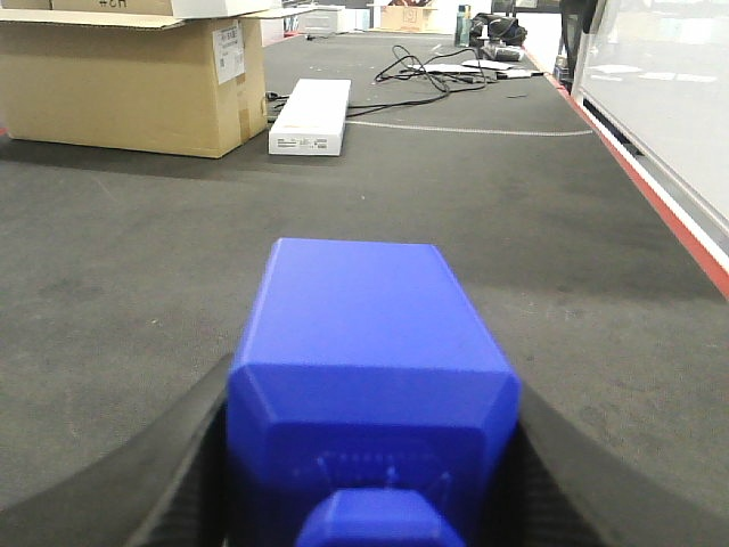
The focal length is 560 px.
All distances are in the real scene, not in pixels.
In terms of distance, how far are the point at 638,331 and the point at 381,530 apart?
579 mm

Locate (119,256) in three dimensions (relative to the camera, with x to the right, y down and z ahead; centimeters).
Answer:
(-30.4, 0.1, 70.2)

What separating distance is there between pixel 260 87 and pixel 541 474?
3.981ft

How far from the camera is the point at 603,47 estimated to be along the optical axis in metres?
1.474

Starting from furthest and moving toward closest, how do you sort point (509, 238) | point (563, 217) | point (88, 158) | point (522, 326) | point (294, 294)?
point (88, 158)
point (563, 217)
point (509, 238)
point (522, 326)
point (294, 294)

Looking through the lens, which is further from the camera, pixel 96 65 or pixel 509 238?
pixel 96 65

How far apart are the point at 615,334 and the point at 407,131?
31.97 inches

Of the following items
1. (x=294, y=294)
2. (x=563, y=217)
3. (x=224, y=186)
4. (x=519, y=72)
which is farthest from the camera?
(x=519, y=72)

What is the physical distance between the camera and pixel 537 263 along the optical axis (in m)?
0.710

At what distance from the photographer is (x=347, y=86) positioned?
1465 mm

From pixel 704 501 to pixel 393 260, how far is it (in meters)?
0.385

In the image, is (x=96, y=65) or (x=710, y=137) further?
(x=96, y=65)

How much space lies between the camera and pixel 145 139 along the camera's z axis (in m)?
1.074

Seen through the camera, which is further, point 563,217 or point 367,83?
point 367,83

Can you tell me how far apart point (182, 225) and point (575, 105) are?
1.184m

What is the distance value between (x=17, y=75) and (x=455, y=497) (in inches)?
48.59

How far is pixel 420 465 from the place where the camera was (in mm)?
87

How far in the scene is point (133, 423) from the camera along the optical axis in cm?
45.0

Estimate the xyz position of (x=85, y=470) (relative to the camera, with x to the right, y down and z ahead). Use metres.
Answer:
(-0.040, 0.031, 0.082)

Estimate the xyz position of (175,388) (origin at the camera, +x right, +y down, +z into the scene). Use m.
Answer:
(-0.162, 0.114, 0.488)

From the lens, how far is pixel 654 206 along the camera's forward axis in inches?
35.07

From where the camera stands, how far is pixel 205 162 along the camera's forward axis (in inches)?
41.22

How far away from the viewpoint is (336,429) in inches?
3.31
